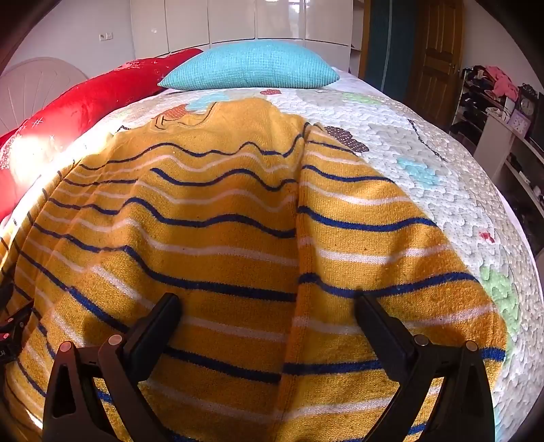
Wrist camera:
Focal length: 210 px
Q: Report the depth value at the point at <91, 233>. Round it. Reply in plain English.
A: I'd say 5 in.
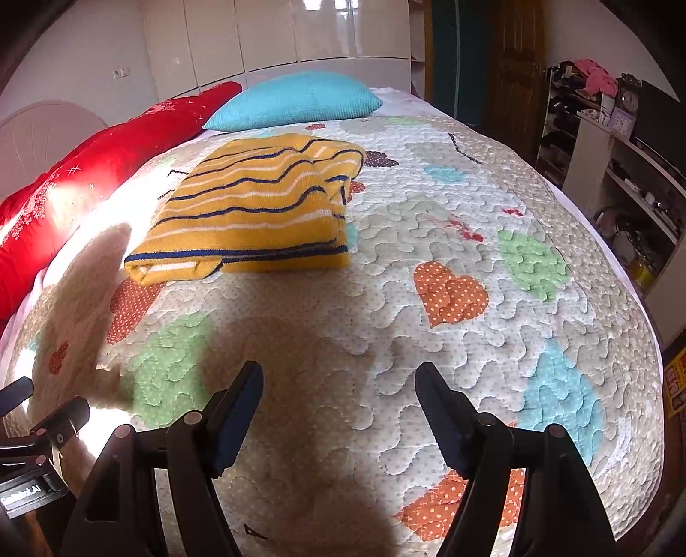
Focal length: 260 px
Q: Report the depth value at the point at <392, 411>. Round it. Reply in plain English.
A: I'd say 5 in.
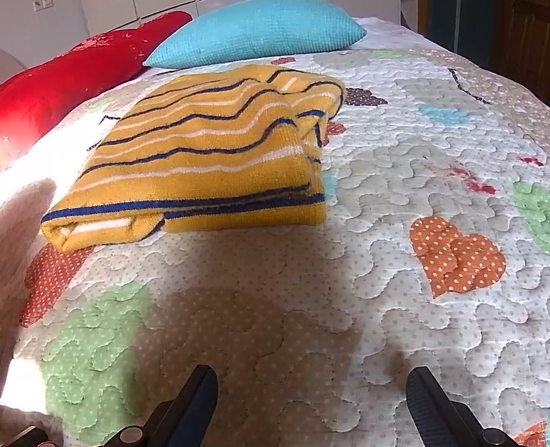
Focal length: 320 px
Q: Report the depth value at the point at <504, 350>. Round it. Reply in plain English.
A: I'd say 4 in.
